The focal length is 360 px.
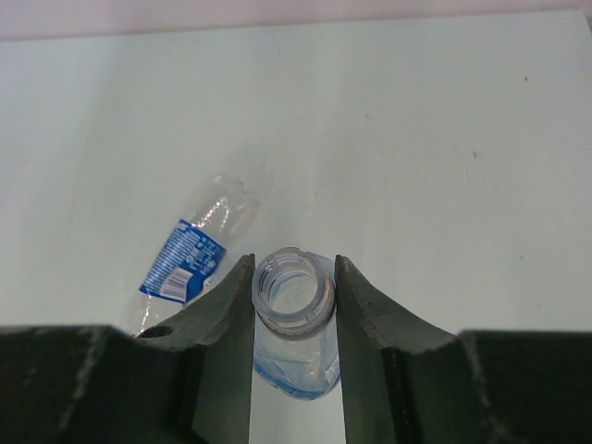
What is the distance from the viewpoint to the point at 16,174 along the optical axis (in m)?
0.480

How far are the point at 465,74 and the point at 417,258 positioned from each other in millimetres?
266

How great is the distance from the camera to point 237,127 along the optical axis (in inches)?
18.59

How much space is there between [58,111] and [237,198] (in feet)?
1.129

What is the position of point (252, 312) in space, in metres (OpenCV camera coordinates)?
(-0.016, 0.030, 0.122)

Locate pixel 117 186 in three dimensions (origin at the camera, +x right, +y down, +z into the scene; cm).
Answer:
(-23.0, -4.8, 45.5)

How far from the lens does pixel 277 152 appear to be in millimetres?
449

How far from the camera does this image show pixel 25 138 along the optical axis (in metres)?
0.505

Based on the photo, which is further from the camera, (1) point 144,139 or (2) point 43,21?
(2) point 43,21

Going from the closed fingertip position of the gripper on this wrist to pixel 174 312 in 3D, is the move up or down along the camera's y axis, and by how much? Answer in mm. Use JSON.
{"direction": "down", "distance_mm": 67}

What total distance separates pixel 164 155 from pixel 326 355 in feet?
1.261

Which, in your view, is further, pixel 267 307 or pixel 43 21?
pixel 43 21

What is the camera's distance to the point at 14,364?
0.033 metres

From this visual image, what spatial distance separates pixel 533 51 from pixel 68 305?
0.652 meters

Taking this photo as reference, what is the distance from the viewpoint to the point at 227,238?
0.381m

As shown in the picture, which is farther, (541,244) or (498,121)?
(498,121)

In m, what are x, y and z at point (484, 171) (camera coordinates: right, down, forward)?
(0.210, -0.060, 0.409)

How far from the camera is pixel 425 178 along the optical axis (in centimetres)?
41.3

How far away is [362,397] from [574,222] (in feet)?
1.321

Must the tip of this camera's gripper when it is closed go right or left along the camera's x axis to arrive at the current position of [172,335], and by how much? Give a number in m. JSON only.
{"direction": "left", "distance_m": 0.025}

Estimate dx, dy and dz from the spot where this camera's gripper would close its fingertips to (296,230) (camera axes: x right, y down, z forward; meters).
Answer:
(-0.003, -0.010, 0.254)

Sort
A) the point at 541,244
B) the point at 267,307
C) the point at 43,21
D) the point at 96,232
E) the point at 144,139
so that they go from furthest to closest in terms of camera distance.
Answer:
the point at 43,21 > the point at 144,139 > the point at 96,232 > the point at 541,244 > the point at 267,307

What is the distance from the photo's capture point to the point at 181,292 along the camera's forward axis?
35.2cm

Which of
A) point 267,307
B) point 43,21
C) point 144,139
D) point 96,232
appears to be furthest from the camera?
point 43,21

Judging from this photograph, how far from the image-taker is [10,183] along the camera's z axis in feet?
1.559

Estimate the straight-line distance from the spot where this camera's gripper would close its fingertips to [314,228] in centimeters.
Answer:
25.3

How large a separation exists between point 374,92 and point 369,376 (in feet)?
1.492
